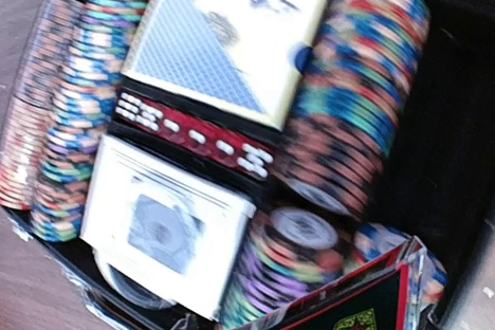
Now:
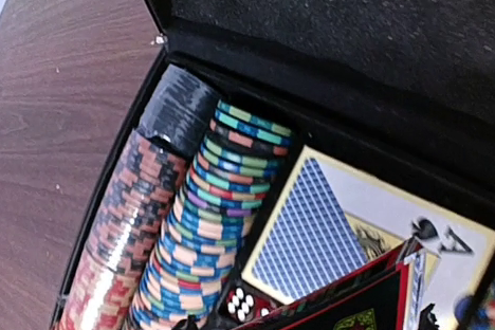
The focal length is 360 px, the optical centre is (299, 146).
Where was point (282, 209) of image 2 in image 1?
[156, 18]
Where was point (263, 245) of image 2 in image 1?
[143, 48]
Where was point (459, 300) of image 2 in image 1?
[297, 53]
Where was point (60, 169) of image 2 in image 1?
[4, 71]
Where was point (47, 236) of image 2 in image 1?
out of view
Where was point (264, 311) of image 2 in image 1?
[147, 106]
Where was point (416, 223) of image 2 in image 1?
out of view
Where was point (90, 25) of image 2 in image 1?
out of view
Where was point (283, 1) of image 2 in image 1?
out of view
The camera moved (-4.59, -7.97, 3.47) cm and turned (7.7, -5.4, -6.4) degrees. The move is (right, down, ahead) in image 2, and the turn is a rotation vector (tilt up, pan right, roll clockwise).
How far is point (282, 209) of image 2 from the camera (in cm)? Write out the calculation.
In image 1: (156, 18)
Lens distortion: too large to triangulate
Depth by eye ~ 15.1 cm
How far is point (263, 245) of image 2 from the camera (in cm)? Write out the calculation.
In image 1: (143, 48)
Lens distortion: too large to triangulate
Depth by eye ~ 15.0 cm
